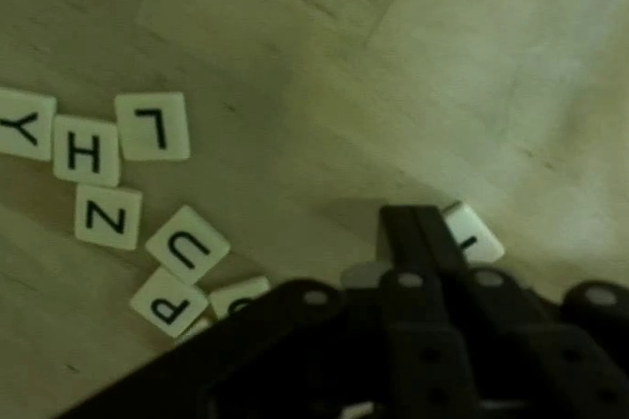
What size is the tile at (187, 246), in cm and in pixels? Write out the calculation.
True size ≈ 1.9 cm
Endpoints: (165, 223), (210, 269)
Size in pixels = √((210 − 165)² + (269 − 223)²) = 64 px
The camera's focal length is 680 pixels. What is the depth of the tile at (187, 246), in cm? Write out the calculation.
Depth = focal length × true size ÷ size in pixels = 680 × 1.9 ÷ 64 = 20.2 cm
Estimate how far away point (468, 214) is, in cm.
18.6
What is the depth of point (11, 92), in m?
0.19
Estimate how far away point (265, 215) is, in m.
0.19
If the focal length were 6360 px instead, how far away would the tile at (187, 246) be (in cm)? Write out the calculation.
Depth = focal length × true size ÷ size in pixels = 6360 × 1.9 ÷ 64 = 188.8 cm
